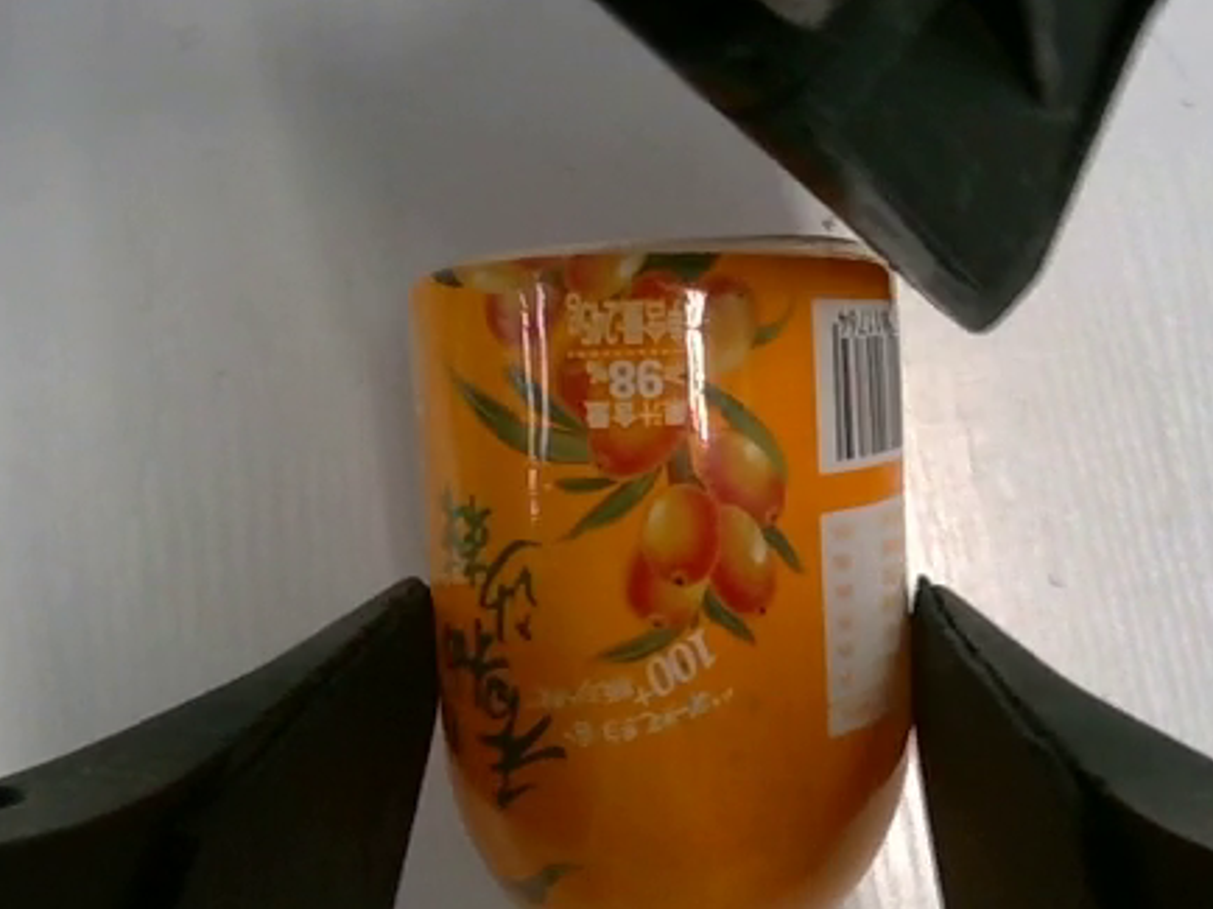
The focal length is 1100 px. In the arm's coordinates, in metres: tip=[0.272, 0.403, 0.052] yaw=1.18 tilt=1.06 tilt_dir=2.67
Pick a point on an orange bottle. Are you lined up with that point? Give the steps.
Orange bottle: at (669, 563)
Where the gripper would land if it went straight down: (675, 611)
Gap right in the image ≈ -0.005 m
Gap up in the image ≈ 0.003 m
Image right, in the arm's axes = (cos(yaw), sin(yaw)) = (cos(1.18), sin(1.18)) = (0.381, 0.925)
Image up, in the arm's axes = (-sin(yaw), cos(yaw)) = (-0.925, 0.381)
Move = gap right × image right + gap up × image up = -0.005 × (0.381, 0.925) + 0.003 × (-0.925, 0.381) = (-0.005, -0.003) m
Goal = tip + move = (0.272, 0.403) + (-0.005, -0.003) = (0.267, 0.400) m
Distance to move = √((-0.005)² + (-0.003)²) = 0.006 m
Lined up (within 0.02 m)? 0.006 < 0.02, so yes
